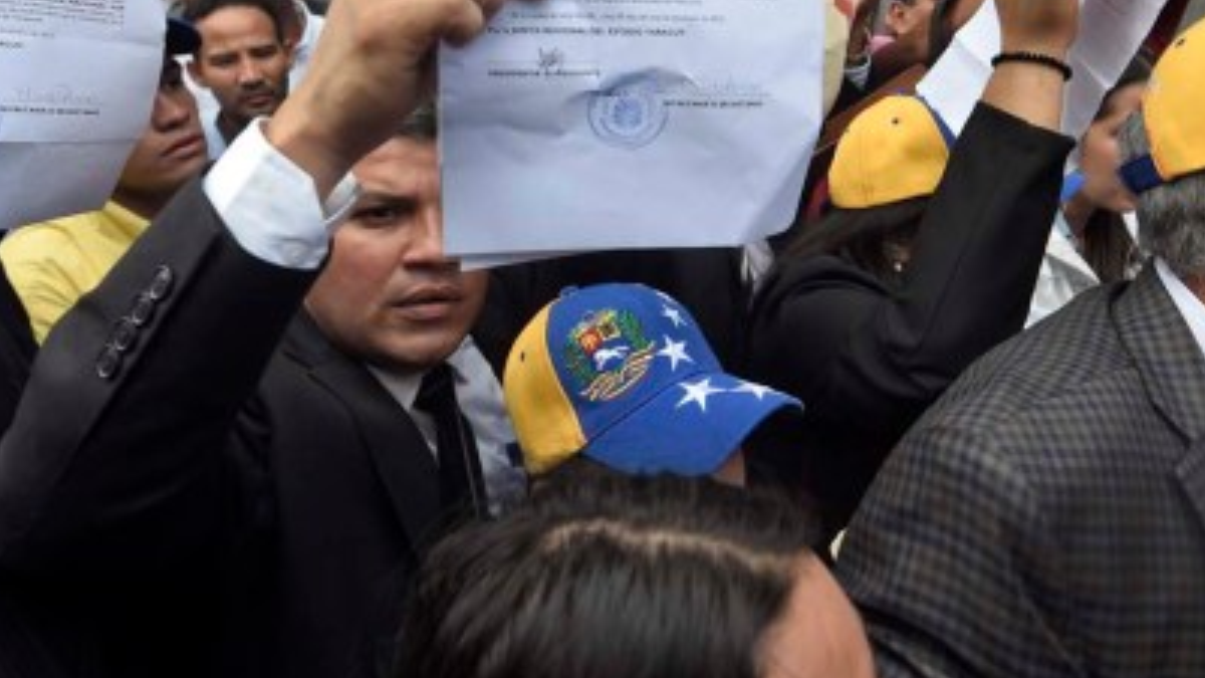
In this image, the depth of the white shirt cuff at pixel column 275, row 203 is roughly 758 millimeters.
